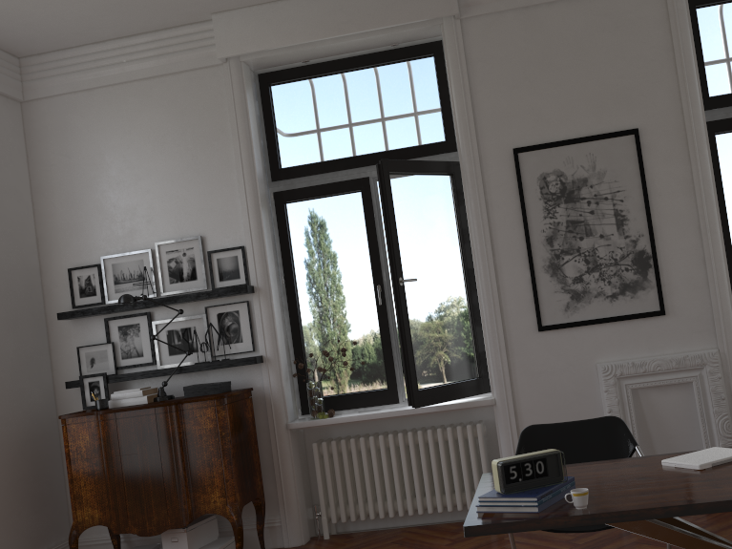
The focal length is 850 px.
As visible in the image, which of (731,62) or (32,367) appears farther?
(32,367)

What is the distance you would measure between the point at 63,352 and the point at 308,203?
223cm

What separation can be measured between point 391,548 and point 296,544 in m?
0.84

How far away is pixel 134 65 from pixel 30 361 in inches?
93.4

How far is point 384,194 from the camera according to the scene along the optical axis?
5.93 m

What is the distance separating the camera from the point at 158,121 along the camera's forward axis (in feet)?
21.7

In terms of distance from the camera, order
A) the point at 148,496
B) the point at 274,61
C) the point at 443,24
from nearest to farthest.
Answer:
1. the point at 148,496
2. the point at 443,24
3. the point at 274,61

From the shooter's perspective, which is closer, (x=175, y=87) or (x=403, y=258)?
(x=403, y=258)

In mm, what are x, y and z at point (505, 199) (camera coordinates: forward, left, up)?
(6046, -1002, 542)

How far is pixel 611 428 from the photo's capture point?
444 centimetres

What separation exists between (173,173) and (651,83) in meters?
3.59

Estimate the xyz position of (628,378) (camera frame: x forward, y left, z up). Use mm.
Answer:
(5778, -1825, -723)

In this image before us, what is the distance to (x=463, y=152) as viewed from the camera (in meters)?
6.11

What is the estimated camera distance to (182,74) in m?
6.60

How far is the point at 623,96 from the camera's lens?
5906 mm

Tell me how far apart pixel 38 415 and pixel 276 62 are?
127 inches

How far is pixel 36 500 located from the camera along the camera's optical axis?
628 cm

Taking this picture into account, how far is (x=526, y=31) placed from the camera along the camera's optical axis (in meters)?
6.07

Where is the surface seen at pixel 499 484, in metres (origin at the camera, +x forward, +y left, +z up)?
(3.17, -0.51, -0.80)

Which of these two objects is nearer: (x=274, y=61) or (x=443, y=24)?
(x=443, y=24)

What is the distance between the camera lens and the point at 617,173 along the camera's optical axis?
588 centimetres

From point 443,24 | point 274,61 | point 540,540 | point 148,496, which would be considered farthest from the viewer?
point 274,61

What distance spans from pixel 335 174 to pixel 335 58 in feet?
2.95
